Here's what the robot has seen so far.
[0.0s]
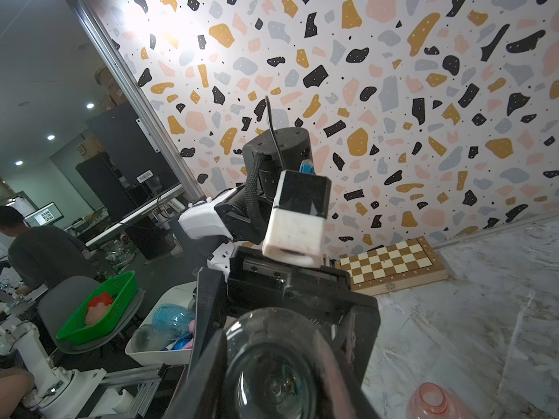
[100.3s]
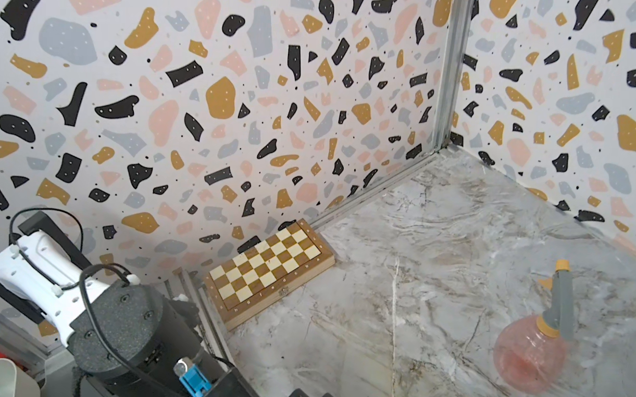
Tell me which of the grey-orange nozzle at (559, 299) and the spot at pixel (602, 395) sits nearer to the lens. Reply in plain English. Looks like the grey-orange nozzle at (559, 299).
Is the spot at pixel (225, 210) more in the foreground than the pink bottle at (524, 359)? nope
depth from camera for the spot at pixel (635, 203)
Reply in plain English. It's 64.4 centimetres away.
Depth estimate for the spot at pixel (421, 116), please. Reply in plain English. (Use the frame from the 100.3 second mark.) 91.0 centimetres, roughly.
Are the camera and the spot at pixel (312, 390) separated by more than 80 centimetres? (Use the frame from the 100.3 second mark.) nope
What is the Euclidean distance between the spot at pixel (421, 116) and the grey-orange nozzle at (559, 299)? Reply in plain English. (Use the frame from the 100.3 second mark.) roughly 57.7 centimetres
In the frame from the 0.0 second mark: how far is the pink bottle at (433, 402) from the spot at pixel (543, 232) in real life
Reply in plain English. My estimate is 49.3 centimetres.
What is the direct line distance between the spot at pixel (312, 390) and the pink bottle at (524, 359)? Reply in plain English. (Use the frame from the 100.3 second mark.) I get 31.2 centimetres.
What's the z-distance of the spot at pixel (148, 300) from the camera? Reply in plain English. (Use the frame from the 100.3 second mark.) Its depth is about 21.9 centimetres.
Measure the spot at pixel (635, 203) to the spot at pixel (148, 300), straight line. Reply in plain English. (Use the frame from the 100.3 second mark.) Roughly 80.8 centimetres.
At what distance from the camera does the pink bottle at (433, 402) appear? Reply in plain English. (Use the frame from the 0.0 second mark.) I'd say 28.2 centimetres.
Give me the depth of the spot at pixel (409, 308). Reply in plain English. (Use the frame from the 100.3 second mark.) Roughly 62.2 centimetres.
